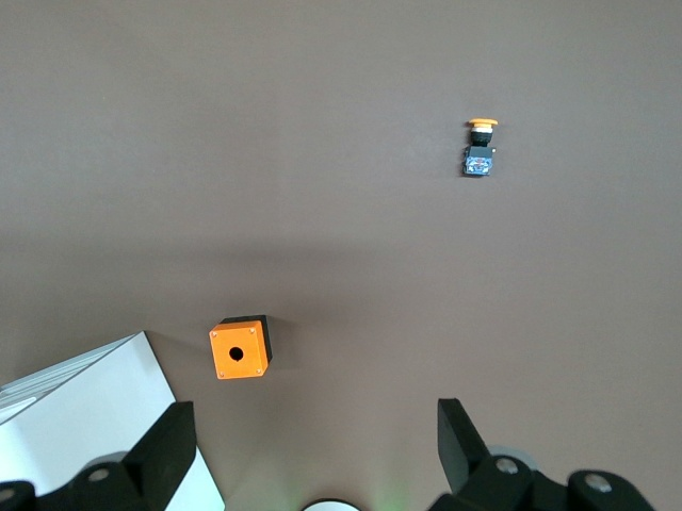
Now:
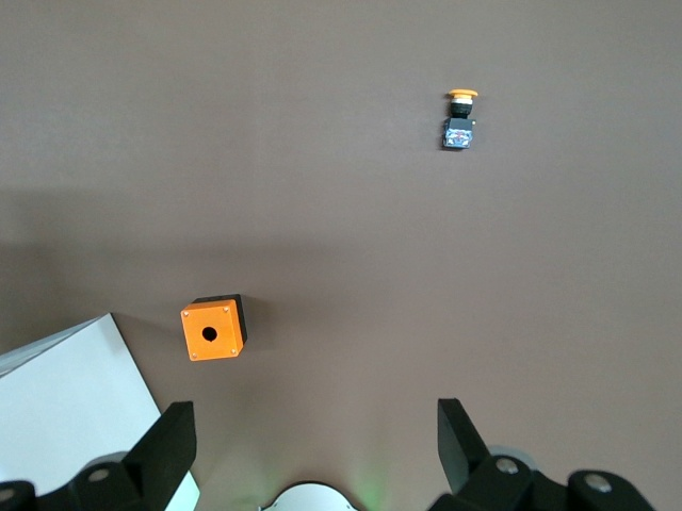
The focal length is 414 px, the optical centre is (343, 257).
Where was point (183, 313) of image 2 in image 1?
[212, 333]
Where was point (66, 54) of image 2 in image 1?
[108, 91]
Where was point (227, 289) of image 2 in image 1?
[254, 309]
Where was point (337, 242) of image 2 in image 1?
[359, 265]
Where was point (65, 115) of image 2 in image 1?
[106, 146]
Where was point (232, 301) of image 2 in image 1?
[258, 322]
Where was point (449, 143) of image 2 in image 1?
[469, 170]
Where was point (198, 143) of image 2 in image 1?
[228, 171]
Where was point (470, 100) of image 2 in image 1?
[490, 129]
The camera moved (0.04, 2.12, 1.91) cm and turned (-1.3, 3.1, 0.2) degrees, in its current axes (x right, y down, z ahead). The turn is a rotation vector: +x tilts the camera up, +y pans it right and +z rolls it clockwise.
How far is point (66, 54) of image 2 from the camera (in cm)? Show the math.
Same point in image 1: (108, 91)
Lens distortion: small
With the camera's turn undone = (108, 91) rotated by (1.3, -3.1, -0.2) degrees = (74, 75)
Shift in y = 75 - 54 = 21 px
Pixels from centre = 75 - 257 = -182 px
Depth = (focal length · move down - pixels from centre · move ahead) / shift = (414 · 2.12 - (-182) · 1.91) / 21 = (877.68 - (-347.62)) / 21 = 1225.3 / 21 = 58.3 cm
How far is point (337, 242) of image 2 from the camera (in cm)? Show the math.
Same point in image 1: (359, 265)
Lens distortion: small
With the camera's turn undone = (359, 265) rotated by (1.3, -3.1, -0.2) degrees = (337, 256)
Shift in y = 256 - 242 = 14 px
Pixels from centre = 256 - 257 = -1 px
Depth = (focal length · move down - pixels from centre · move ahead) / shift = (414 · 2.12 - (-1) · 1.91) / 14 = (877.68 - (-1.91)) / 14 = 879.59 / 14 = 62.8 cm
